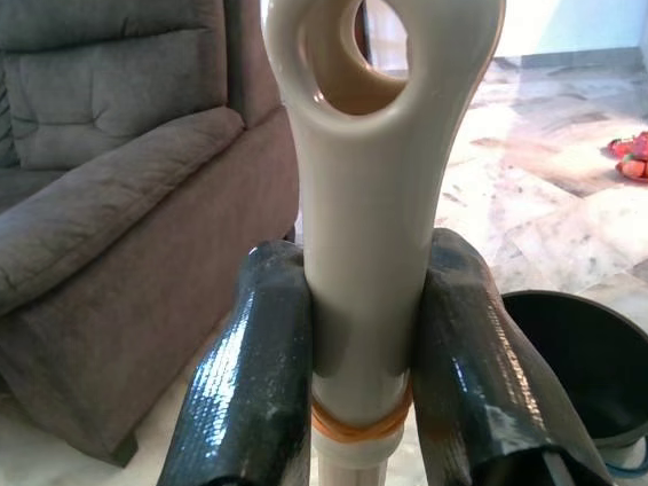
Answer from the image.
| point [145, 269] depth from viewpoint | 88.6 cm. |
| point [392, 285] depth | 7.3 cm. |
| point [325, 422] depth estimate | 9.7 cm. |
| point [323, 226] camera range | 7.2 cm. |
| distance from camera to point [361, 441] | 9.9 cm. |
